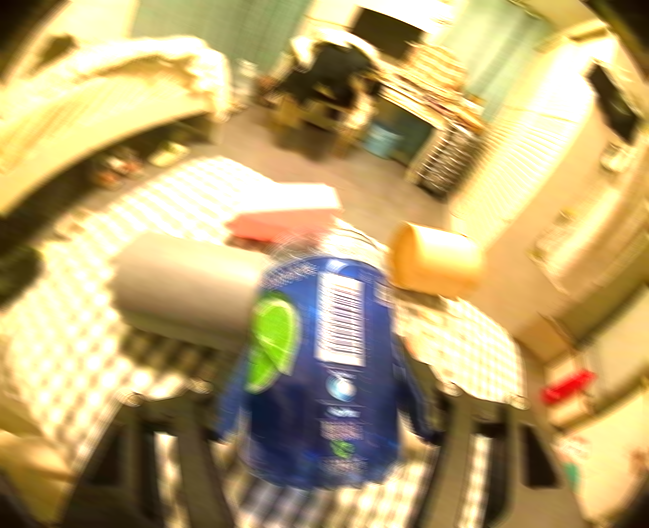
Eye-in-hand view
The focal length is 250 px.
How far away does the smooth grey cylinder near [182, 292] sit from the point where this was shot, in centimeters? 12.0 cm.
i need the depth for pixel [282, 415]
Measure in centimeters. 7.4 cm.
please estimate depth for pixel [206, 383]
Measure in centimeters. 7.3 cm.
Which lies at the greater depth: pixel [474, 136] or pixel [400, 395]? Pixel [474, 136].
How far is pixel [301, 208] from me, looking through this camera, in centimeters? 22.7 cm.
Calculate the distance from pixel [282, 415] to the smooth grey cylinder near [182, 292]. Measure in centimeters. 8.6 cm.
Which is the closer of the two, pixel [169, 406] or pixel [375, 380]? Pixel [169, 406].
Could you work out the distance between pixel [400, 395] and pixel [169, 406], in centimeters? 8.6 cm.
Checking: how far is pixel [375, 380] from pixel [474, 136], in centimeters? 223.4 cm.
